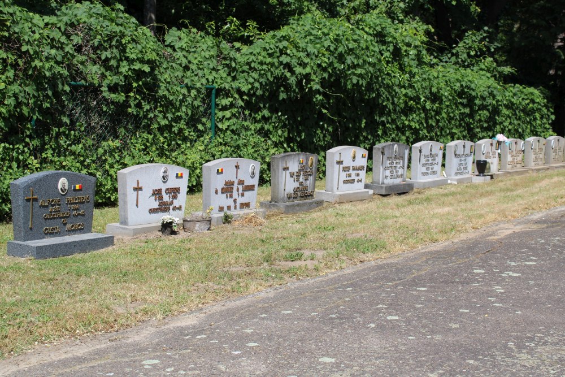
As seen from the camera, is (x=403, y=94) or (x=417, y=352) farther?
(x=403, y=94)

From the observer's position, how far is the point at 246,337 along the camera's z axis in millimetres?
5238

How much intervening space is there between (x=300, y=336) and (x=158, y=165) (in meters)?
5.29

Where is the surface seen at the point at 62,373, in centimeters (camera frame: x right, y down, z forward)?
(-156, 131, 454)

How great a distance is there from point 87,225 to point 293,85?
25.4 ft

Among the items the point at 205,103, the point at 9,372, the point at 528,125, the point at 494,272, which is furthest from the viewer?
the point at 528,125

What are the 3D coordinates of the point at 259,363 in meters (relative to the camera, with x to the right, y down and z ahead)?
(-0.17, 1.28, 4.69)

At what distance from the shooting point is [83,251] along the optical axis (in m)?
8.42

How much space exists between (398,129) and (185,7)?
8.15 m

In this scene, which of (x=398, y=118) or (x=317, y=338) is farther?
(x=398, y=118)

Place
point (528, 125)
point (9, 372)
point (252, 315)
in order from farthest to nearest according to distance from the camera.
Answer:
point (528, 125), point (252, 315), point (9, 372)

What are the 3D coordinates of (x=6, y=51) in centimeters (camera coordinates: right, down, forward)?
(-450, -223, 1045)

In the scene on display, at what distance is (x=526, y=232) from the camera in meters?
9.88

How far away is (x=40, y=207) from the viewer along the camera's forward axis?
26.9ft

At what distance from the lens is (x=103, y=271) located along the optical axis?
7230 mm

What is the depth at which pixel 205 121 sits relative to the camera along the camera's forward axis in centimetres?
1438

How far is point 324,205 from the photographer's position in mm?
13062

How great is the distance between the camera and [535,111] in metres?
26.3

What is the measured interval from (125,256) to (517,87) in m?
21.8

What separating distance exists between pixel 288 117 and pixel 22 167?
706cm

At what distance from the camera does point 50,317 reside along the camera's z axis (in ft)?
18.4

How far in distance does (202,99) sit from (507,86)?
1577 centimetres

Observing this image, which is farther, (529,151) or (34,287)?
(529,151)
